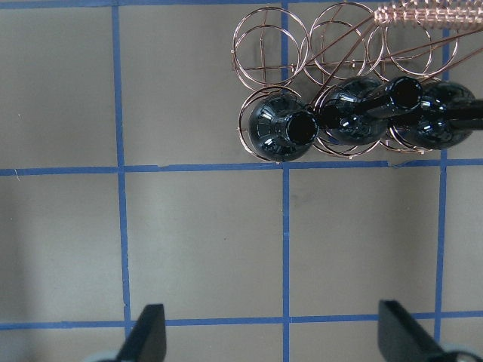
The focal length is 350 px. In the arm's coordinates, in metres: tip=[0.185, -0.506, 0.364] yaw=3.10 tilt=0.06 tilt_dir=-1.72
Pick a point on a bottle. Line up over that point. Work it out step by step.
Bottle: pixel (284, 128)
Where the gripper would land: (250, 212)
Offset right in the image ≈ 0.021 m
Offset up in the image ≈ 0.096 m
Image right, in the arm's axes = (cos(yaw), sin(yaw)) = (cos(3.10), sin(3.10)) = (-0.999, 0.042)
Image up, in the arm's axes = (-sin(yaw), cos(yaw)) = (-0.042, -0.999)
Move = offset right * image right + offset up * image up = 0.021 * (-0.999, 0.042) + 0.096 * (-0.042, -0.999) = (-0.025, -0.095) m
Target = tip + move = (0.185, -0.506) + (-0.025, -0.095) = (0.160, -0.601) m
Length of the move = sqrt((-0.025)^2 + (-0.095)^2) = 0.098 m
Lined up before the move (within 0.02 m)? 0.098 >= 0.02, so no
